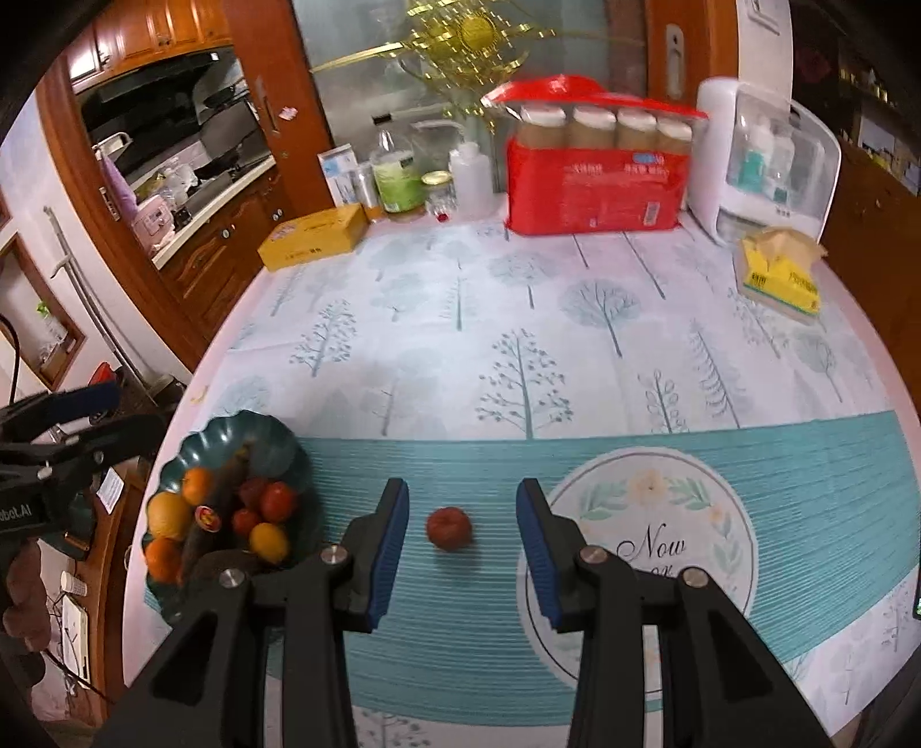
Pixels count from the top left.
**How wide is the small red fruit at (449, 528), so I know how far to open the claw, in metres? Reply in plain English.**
Side to side, the width of the small red fruit at (449, 528) is about 0.033 m.

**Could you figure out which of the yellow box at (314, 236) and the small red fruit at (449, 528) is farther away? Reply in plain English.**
Of the yellow box at (314, 236) and the small red fruit at (449, 528), the one with the larger depth is the yellow box.

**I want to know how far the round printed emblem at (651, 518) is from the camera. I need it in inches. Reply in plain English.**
The round printed emblem at (651, 518) has a depth from the camera of 9.1 in.

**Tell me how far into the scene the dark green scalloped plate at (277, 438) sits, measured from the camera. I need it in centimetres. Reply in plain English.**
The range from the camera to the dark green scalloped plate at (277, 438) is 29.5 cm.

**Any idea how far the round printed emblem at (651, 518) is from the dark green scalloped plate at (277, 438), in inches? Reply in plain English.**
The direct distance between the round printed emblem at (651, 518) and the dark green scalloped plate at (277, 438) works out to 12.9 in.

